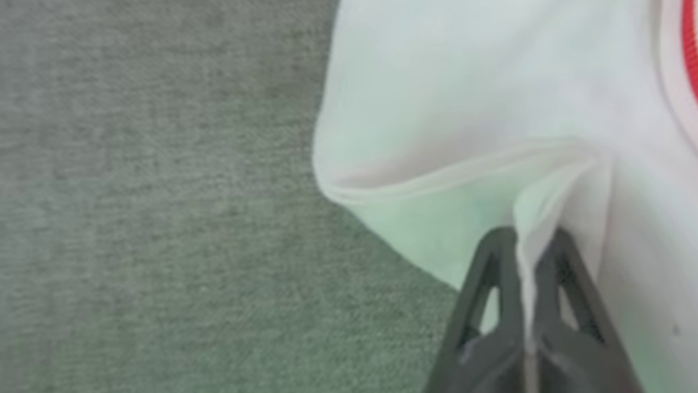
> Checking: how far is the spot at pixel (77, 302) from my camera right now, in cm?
13.5 centimeters
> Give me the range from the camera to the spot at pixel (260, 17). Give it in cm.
13.1 centimeters
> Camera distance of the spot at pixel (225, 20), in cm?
13.1 centimeters
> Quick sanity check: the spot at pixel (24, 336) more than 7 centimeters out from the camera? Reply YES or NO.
YES
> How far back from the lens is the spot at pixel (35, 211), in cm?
13.5 centimeters
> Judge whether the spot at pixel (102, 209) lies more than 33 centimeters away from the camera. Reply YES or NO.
NO
